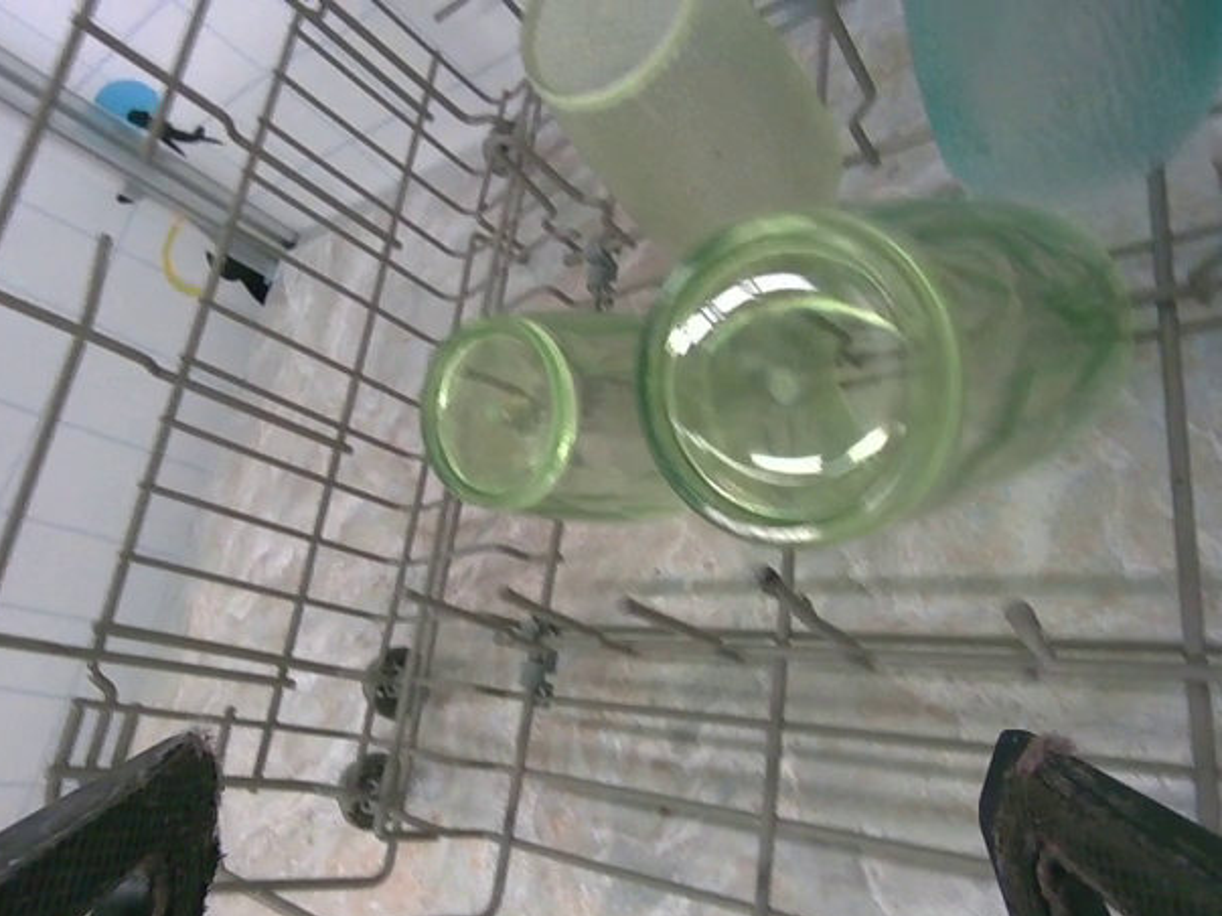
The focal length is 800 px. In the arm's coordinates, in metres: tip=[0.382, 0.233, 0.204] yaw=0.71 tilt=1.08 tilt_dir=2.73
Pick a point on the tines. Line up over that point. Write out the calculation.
Tines: at (679, 627)
Spot straight below the gripper: (1021, 838)
Error right in the image ≈ -0.106 m
Error up in the image ≈ 0.082 m
Image right, in the arm's axes = (cos(yaw), sin(yaw)) = (cos(0.71), sin(0.71)) = (0.758, 0.652)
Image up, in the arm's axes = (-sin(yaw), cos(yaw)) = (-0.652, 0.758)
Move = error right × image right + error up × image up = -0.106 × (0.758, 0.652) + 0.082 × (-0.652, 0.758) = (-0.134, -0.007) m
New position = tip + move = (0.382, 0.233) + (-0.134, -0.007) = (0.248, 0.226) m
Length of the move = √((-0.134)² + (-0.007)²) = 0.134 m
Lined up before moving (within 0.02 m)? 0.134 ≥ 0.02, so no
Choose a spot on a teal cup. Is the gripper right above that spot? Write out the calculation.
Teal cup: at (1050, 84)
Spot straight below the gripper: (1021, 838)
Error right in the image ≈ 0.070 m
Error up in the image ≈ 0.159 m
Image right, in the arm's axes = (cos(yaw), sin(yaw)) = (cos(0.71), sin(0.71)) = (0.758, 0.652)
Image up, in the arm's axes = (-sin(yaw), cos(yaw)) = (-0.652, 0.758)
Move = error right × image right + error up × image up = 0.070 × (0.758, 0.652) + 0.159 × (-0.652, 0.758) = (-0.051, 0.166) m
New position = tip + move = (0.382, 0.233) + (-0.051, 0.166) = (0.331, 0.399) m
Length of the move = √((-0.051)² + 0.166²) = 0.174 m
Lined up (within 0.02 m)? 0.174 ≥ 0.02, so no
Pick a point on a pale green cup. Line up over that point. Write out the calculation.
Pale green cup: at (685, 104)
Spot straight below the gripper: (1021, 838)
Error right in the image ≈ -0.013 m
Error up in the image ≈ 0.189 m
Image right, in the arm's axes = (cos(yaw), sin(yaw)) = (cos(0.71), sin(0.71)) = (0.758, 0.652)
Image up, in the arm's axes = (-sin(yaw), cos(yaw)) = (-0.652, 0.758)
Move = error right × image right + error up × image up = -0.013 × (0.758, 0.652) + 0.189 × (-0.652, 0.758) = (-0.133, 0.135) m
New position = tip + move = (0.382, 0.233) + (-0.133, 0.135) = (0.249, 0.368) m
Length of the move = √((-0.133)² + 0.135²) = 0.190 m
Lined up before moving (within 0.02 m)? 0.190 ≥ 0.02, so no
